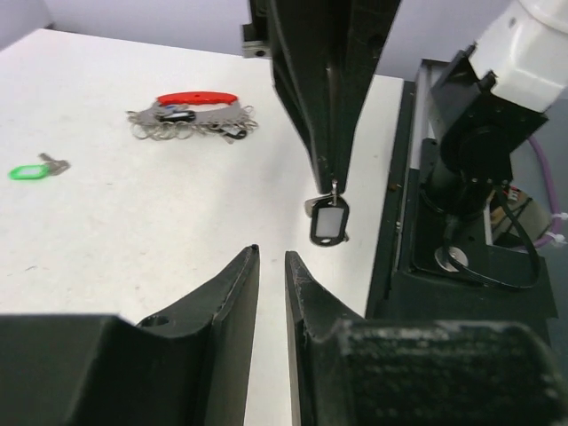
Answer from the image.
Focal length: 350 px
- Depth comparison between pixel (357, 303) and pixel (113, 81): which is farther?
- pixel (113, 81)
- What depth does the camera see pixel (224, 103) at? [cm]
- roughly 50.6 centimeters
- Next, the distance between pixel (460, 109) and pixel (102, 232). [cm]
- roughly 35.6 centimeters
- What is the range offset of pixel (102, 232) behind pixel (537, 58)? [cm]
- roughly 13.7 centimeters
